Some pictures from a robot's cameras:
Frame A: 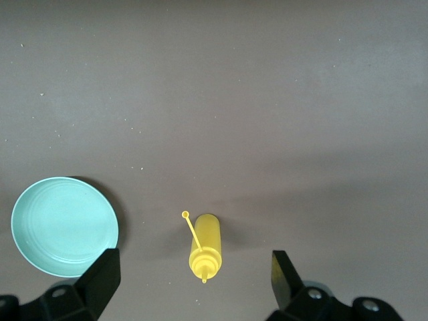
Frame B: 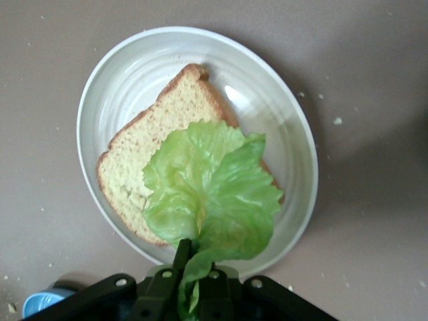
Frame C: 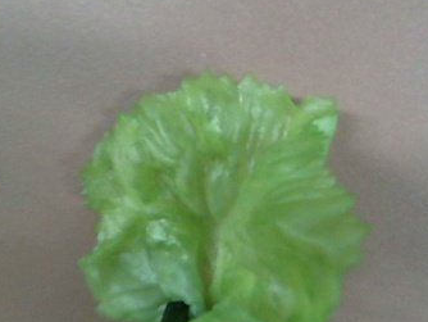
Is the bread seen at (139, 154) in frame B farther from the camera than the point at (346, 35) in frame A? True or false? False.
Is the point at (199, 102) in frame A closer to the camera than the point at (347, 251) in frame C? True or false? False.
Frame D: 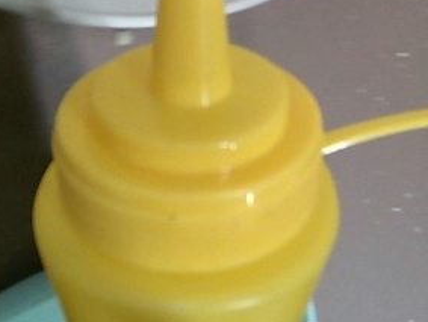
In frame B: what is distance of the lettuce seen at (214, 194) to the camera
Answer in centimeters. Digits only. 14.9
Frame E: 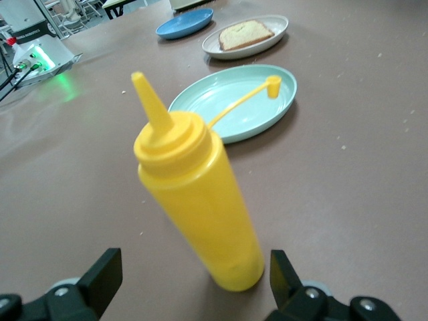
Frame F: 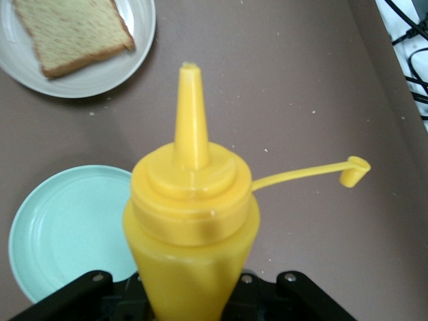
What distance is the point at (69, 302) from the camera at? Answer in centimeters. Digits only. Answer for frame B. 9.8
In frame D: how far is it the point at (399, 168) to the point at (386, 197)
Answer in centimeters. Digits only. 1.8
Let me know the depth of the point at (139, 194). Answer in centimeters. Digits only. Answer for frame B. 22.5
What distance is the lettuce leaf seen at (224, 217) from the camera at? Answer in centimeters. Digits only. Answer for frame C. 14.6
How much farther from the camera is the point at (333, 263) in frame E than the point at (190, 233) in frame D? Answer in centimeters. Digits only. 12.4
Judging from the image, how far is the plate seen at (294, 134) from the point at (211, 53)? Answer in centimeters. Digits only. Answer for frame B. 7.6
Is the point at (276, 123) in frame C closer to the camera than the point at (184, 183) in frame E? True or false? False.
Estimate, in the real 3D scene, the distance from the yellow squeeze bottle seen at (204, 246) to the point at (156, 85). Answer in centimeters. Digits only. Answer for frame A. 29.1
